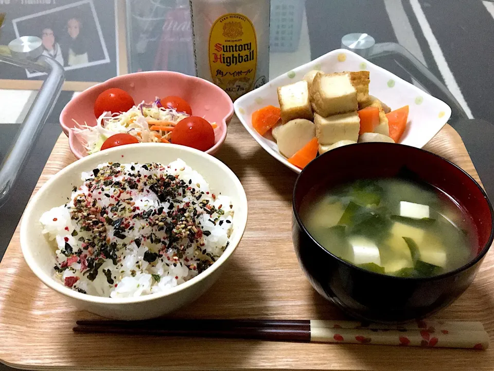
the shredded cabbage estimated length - 8.3 cm
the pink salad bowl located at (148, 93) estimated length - 12.8 cm
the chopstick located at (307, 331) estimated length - 22.7 cm
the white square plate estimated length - 15.7 cm
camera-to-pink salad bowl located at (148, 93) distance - 49.6 cm
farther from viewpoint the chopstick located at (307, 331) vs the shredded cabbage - the shredded cabbage
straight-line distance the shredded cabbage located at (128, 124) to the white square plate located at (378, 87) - 19.0 cm
